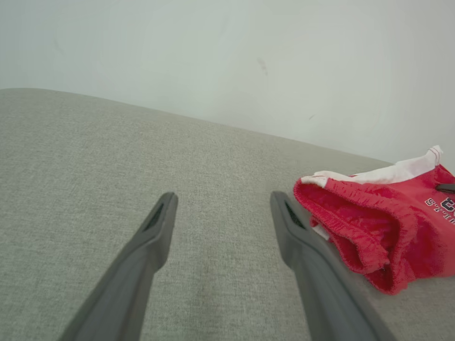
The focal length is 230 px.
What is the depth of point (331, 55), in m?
0.48
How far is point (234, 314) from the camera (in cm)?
14.4
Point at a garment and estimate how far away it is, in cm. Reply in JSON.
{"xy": [413, 232], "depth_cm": 15.2}
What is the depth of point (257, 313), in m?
0.15
